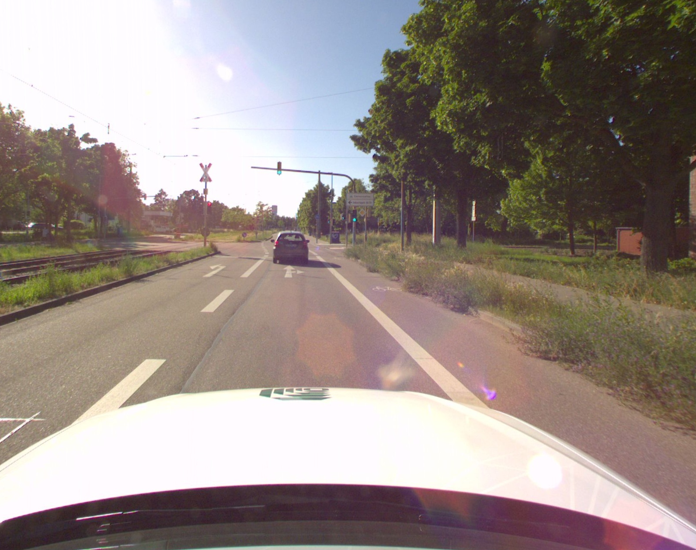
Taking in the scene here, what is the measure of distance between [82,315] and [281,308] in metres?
3.66

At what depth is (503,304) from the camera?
774 centimetres

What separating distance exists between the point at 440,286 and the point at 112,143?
63033 mm

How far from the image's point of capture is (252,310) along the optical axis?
27.1ft

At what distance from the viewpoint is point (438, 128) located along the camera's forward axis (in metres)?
13.5

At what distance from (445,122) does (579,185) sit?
72.7 feet

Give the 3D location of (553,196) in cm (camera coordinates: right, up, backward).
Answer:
(1327, 523, -2987)

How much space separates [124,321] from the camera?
6756 millimetres

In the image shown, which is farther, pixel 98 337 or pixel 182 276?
pixel 182 276

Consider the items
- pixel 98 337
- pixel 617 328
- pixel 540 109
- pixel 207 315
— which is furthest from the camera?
pixel 540 109

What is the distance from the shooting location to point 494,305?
802cm

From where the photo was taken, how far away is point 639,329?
188 inches

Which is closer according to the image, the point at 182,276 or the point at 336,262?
the point at 182,276

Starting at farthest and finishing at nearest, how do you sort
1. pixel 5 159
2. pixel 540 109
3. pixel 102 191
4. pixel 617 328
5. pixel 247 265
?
pixel 102 191 → pixel 5 159 → pixel 247 265 → pixel 540 109 → pixel 617 328

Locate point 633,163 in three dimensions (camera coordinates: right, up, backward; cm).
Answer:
(693, 278, -1135)

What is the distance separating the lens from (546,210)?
36.1 m

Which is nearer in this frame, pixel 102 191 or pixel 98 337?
pixel 98 337

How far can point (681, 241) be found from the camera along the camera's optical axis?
33.5 meters

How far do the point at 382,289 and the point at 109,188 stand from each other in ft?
187

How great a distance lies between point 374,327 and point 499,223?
2696 inches

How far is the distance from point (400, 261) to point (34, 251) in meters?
19.4

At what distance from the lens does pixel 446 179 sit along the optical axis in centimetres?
2020

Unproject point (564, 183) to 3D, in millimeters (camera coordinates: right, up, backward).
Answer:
(13669, 5953, -29137)
